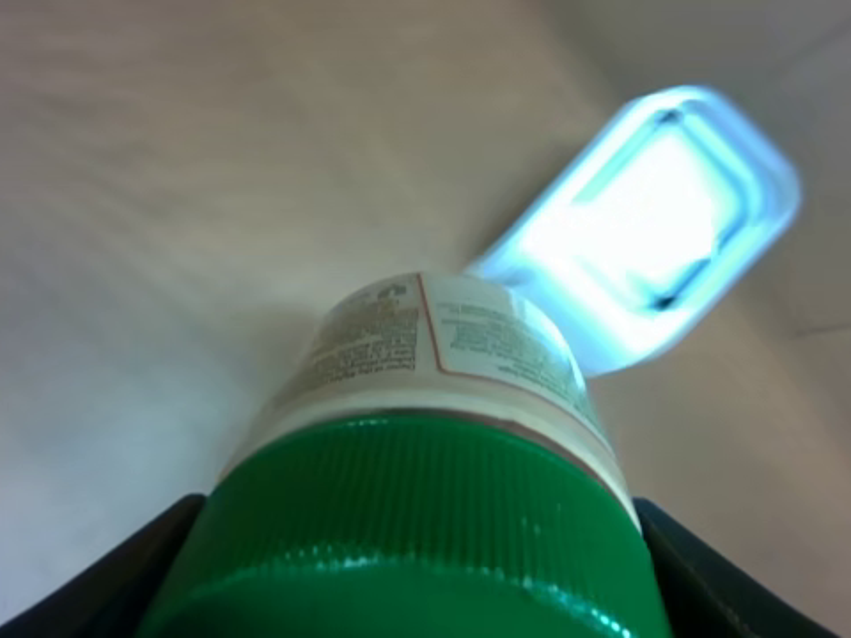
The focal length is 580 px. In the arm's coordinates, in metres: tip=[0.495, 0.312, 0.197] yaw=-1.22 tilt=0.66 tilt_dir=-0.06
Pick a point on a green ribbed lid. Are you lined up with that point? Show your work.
Green ribbed lid: pixel (405, 523)
Going straight down, the gripper lands at: (420, 527)
Error right in the image ~ -0.012 m
Error up in the image ~ 0.007 m
Image right, in the arm's axes = (cos(yaw), sin(yaw)) = (cos(-1.22), sin(-1.22)) = (0.344, -0.939)
Image up, in the arm's axes = (-sin(yaw), cos(yaw)) = (0.939, 0.344)
Move = error right * image right + error up * image up = -0.012 * (0.344, -0.939) + 0.007 * (0.939, 0.344) = (0.002, 0.014) m
Target = tip + move = (0.495, 0.312) + (0.002, 0.014) = (0.497, 0.326) m
Length of the move = sqrt(0.002**2 + 0.014**2) = 0.014 m
Lined up (within 0.02 m)? 0.014 < 0.02, so yes
